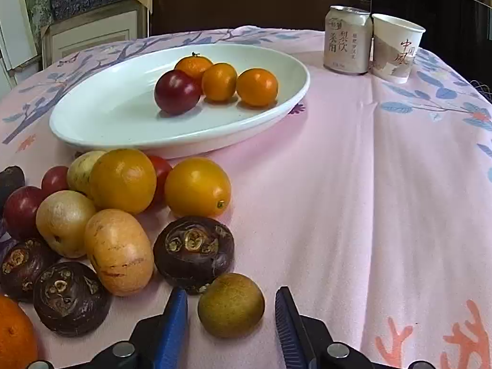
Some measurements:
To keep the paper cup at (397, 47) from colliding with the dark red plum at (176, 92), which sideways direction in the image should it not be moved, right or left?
left
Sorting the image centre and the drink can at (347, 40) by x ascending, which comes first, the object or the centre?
the centre
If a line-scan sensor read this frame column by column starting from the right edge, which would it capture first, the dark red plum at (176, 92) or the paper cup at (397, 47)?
the paper cup
